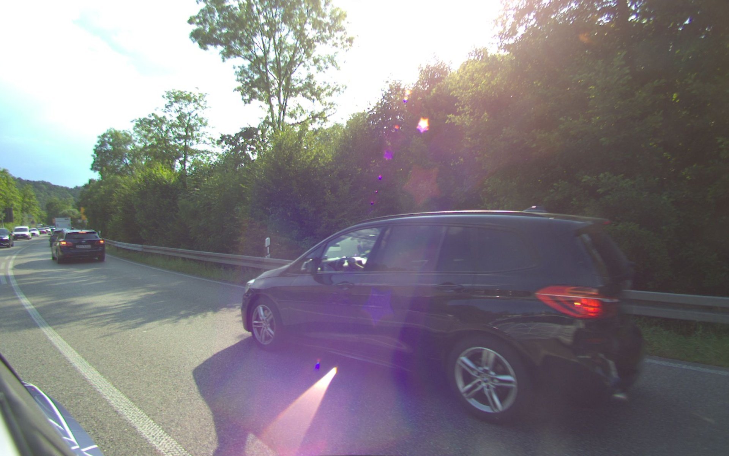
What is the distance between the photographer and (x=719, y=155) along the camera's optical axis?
801 centimetres

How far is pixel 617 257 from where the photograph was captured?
3001mm

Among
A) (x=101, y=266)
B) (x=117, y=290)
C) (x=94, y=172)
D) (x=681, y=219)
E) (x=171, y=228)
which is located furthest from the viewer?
(x=94, y=172)

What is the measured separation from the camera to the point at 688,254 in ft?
7.60

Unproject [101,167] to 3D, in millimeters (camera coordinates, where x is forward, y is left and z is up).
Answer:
(48816, 33219, 7449)

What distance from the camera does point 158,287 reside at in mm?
9984

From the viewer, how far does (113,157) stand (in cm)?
4851

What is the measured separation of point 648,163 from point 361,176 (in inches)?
359

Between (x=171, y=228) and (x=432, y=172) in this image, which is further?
(x=171, y=228)

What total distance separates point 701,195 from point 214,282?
11219 millimetres

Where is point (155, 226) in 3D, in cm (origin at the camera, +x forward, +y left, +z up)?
(2073, 1116, 1)

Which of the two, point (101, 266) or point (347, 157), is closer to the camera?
point (347, 157)

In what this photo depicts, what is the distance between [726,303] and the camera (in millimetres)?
2065

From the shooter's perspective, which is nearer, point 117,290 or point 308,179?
point 117,290

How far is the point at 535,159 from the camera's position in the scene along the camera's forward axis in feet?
28.2

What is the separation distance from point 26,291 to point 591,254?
12.4 metres

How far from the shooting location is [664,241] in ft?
7.54

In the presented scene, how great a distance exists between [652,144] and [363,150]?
30.3 feet

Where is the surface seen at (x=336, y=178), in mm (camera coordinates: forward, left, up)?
(12723, 740, 1568)

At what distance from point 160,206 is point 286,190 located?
39.0 feet

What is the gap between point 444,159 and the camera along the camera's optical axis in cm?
1299

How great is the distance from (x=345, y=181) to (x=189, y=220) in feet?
27.7

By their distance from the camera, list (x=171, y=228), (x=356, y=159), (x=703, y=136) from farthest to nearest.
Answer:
(x=171, y=228)
(x=356, y=159)
(x=703, y=136)
